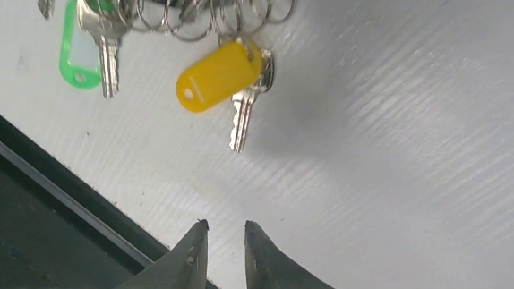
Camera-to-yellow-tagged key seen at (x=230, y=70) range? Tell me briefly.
Approximately 16.3 centimeters.
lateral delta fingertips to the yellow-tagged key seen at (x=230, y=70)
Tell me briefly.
Probably 0.2 centimeters to the right.
